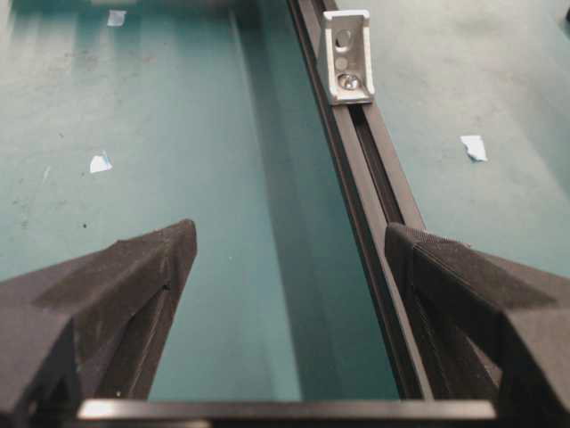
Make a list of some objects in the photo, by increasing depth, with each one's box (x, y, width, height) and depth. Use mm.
1. silver metal corner bracket: [318, 10, 57, 95], 243 mm
2. white paper scrap: [90, 151, 22, 23], 256 mm
3. white paper scrap: [460, 136, 28, 25], 278 mm
4. white paper scrap: [107, 10, 19, 17], 337 mm

